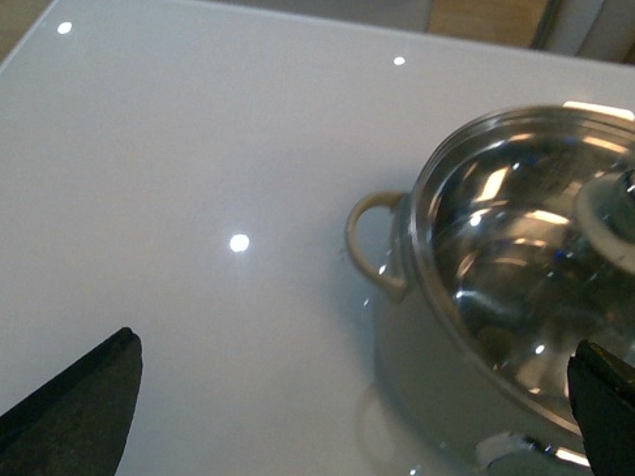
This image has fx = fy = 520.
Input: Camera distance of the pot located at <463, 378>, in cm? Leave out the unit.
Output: 28.0
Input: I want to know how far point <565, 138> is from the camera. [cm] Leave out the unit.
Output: 36.6
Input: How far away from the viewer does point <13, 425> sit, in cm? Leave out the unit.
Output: 7.1
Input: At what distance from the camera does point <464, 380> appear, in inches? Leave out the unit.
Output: 10.9
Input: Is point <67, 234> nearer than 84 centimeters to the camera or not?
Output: Yes
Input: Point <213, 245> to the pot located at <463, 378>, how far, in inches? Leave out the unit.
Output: 10.3
